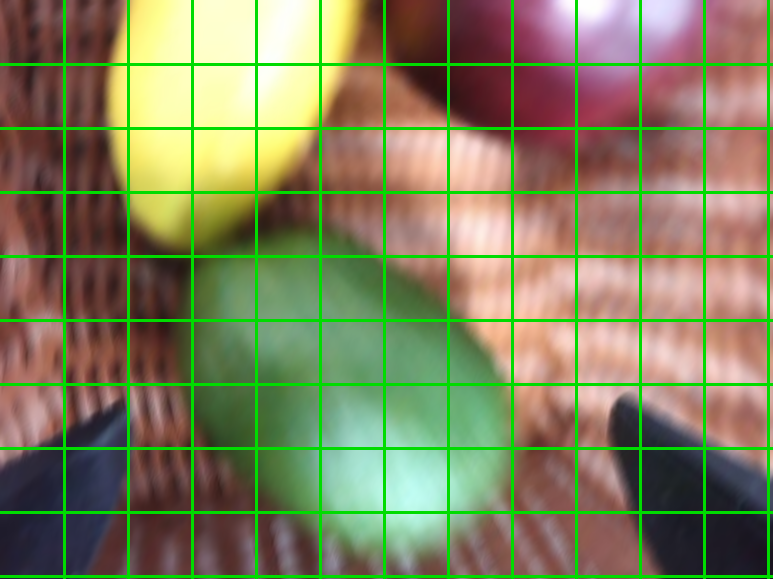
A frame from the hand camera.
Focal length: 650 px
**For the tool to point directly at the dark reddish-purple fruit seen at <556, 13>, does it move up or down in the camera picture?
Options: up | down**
up

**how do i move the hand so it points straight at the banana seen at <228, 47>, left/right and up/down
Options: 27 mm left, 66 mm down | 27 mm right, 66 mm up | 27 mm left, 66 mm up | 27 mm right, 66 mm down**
27 mm left, 66 mm up

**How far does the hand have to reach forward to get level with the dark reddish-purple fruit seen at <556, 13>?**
12 mm

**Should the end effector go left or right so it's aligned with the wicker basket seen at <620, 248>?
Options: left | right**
right

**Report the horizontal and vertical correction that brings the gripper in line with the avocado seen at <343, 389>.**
7 mm left, 8 mm up

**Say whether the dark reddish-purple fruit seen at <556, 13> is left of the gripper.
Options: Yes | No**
No

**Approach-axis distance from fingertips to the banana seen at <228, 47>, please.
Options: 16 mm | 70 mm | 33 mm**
16 mm

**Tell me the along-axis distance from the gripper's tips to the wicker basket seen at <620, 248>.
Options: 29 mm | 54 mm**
54 mm

